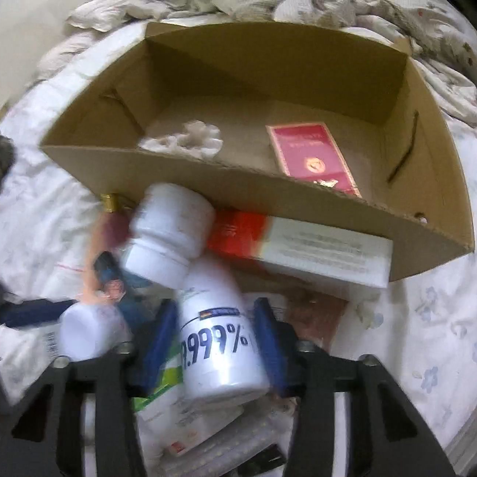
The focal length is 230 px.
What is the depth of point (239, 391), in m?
0.081
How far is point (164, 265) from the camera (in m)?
0.108
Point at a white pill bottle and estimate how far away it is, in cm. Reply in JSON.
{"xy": [223, 370], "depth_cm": 8.5}
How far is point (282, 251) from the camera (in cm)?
9.9
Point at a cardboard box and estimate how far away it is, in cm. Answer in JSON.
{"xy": [240, 78], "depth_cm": 20.4}
